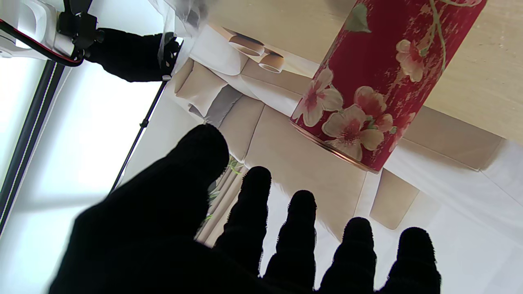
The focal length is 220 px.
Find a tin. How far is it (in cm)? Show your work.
Pixel: (380, 77)
Edges: (338, 32), (431, 90)
Size in the image = √((431 − 338)² + (90 − 32)²) = 110 px
True size ≈ 9.2 cm
Distance from the camera = focal length × true size / size in the image = 220 × 9.2 / 110 = 18.4 cm
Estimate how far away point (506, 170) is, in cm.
47.0
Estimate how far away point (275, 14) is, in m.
0.430
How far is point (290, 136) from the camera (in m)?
0.718
